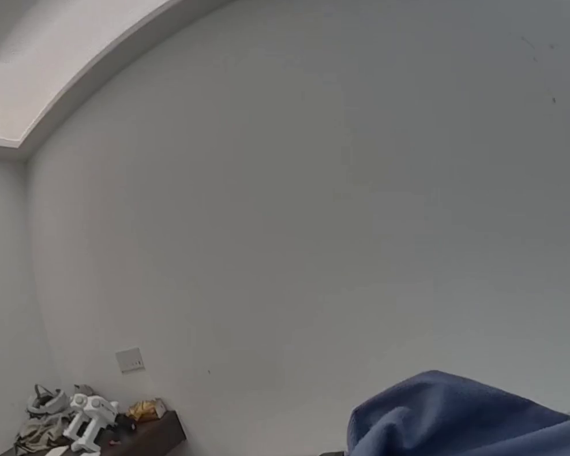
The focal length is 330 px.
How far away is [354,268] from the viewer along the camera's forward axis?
0.97 metres

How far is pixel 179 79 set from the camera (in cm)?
129.8

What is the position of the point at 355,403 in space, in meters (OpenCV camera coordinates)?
(0.216, 0.563, 0.934)

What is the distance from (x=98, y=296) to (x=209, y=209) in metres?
0.74

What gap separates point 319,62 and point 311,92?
12.4cm

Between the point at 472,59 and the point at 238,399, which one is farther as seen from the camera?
the point at 238,399

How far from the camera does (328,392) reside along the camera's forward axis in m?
0.97

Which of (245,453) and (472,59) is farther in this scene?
(245,453)

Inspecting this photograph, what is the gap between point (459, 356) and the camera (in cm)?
82.3

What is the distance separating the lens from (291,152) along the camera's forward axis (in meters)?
1.08

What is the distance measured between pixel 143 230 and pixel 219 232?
377mm

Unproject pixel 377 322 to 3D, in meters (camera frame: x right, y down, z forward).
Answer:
(0.277, 0.283, 0.929)

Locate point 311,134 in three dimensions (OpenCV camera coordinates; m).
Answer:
(0.076, -0.307, 1.055)

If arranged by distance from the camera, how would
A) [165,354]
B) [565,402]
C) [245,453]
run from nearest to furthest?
[565,402], [245,453], [165,354]

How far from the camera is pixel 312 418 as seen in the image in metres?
0.99

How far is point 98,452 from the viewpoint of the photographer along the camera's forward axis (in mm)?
882

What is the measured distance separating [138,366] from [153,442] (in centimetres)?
35.2

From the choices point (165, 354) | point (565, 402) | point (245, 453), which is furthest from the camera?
point (165, 354)

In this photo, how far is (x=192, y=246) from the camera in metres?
1.20

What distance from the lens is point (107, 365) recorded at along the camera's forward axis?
138.1 cm

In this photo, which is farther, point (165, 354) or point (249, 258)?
point (165, 354)

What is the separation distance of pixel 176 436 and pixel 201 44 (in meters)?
1.62

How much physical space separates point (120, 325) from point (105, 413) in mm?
421
